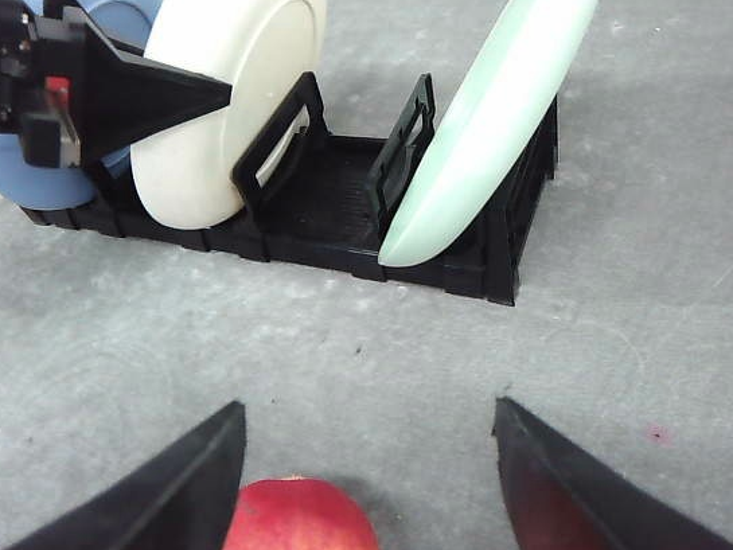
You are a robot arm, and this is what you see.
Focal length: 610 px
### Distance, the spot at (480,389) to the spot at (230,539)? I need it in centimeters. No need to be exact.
15 cm.

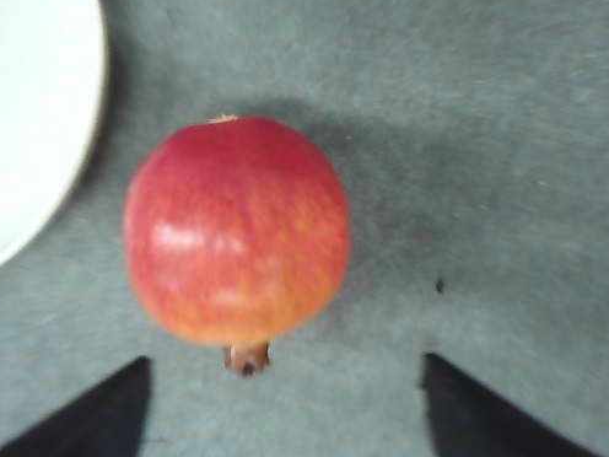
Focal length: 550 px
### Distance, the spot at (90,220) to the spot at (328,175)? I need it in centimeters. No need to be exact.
12 cm.

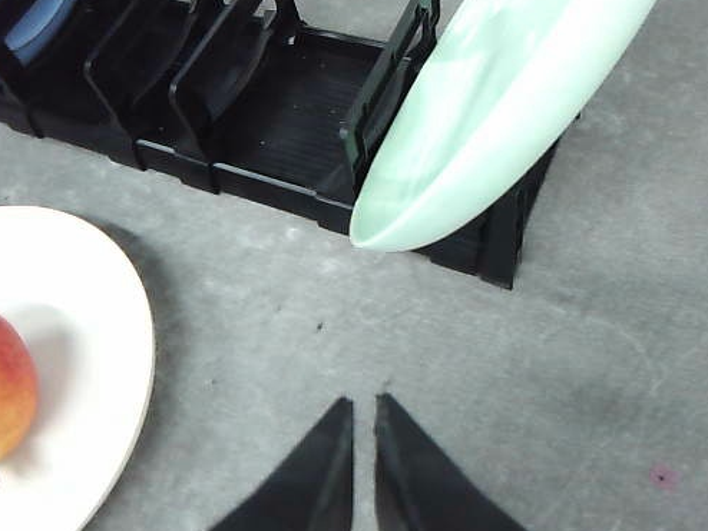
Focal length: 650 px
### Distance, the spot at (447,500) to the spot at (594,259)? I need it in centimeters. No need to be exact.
24 cm.

